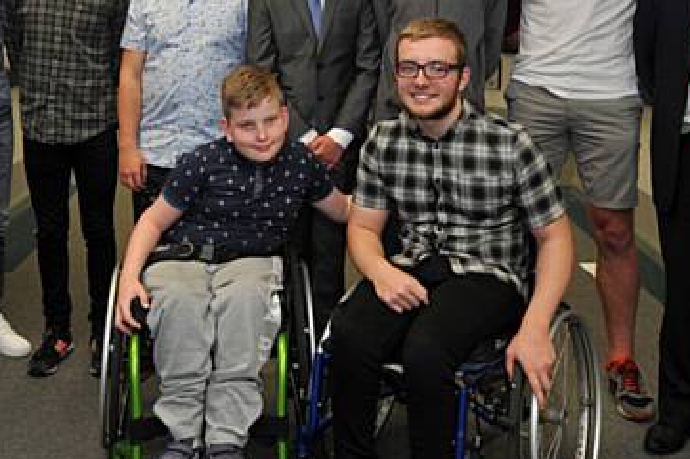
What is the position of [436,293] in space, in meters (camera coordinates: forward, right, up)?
(2.26, 0.19, -0.13)

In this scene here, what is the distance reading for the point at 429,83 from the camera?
7.38ft

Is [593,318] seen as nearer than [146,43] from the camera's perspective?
No

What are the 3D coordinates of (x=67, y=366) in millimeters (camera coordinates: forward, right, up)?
(3419, -903, -445)

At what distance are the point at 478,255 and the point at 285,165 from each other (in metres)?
0.50

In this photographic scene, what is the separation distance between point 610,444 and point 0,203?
6.56ft

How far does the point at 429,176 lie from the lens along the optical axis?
235 cm

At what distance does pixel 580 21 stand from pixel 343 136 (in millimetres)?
709

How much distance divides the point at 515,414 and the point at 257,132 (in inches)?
32.8

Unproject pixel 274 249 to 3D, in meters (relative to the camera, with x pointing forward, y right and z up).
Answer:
(2.50, -0.17, -0.05)

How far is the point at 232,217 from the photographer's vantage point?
2469 millimetres

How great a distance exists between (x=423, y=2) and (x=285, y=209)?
725mm

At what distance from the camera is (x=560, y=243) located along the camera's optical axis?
2284 millimetres

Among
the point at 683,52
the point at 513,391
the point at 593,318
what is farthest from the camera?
the point at 593,318

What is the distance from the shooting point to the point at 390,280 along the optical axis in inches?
88.8

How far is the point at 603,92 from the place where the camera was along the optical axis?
2874mm

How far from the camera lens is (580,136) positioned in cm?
293

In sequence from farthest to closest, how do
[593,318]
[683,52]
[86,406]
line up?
[593,318] → [86,406] → [683,52]

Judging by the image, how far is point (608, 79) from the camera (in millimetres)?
2867

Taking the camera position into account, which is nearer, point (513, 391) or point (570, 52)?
point (513, 391)

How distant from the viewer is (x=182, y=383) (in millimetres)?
2254

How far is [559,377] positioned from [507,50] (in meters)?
1.01
